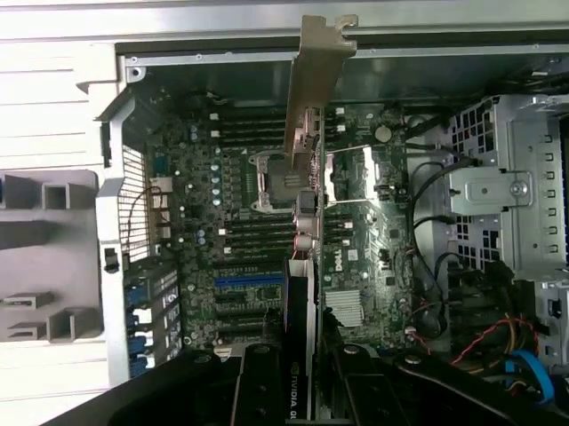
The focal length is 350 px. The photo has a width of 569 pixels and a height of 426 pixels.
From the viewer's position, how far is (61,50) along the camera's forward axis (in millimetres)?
432

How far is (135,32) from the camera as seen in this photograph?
1.429 ft

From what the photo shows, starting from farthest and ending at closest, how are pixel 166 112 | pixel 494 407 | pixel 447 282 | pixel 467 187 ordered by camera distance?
pixel 447 282, pixel 166 112, pixel 467 187, pixel 494 407

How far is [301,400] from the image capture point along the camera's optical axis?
0.404ft

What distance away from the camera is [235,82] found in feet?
1.095

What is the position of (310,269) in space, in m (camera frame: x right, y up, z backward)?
(0.010, -0.020, -0.136)

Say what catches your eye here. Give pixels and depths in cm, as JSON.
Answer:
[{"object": "gpu", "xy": [316, 89], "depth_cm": 13.9}, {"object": "motherboard", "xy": [240, 240], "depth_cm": 42.1}]

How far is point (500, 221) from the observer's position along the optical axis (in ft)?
1.178

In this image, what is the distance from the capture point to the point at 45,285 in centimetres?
42.6

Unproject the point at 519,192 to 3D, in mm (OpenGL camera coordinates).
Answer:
(242, 26, -355)

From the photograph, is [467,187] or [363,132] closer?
[467,187]

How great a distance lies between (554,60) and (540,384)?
29.2 centimetres

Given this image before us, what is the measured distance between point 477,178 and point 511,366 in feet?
0.617

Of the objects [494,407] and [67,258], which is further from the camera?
[67,258]

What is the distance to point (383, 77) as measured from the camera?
0.338 metres

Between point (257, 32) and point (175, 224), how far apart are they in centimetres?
26.4

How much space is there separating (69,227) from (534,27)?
25.44 inches

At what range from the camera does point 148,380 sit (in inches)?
3.43
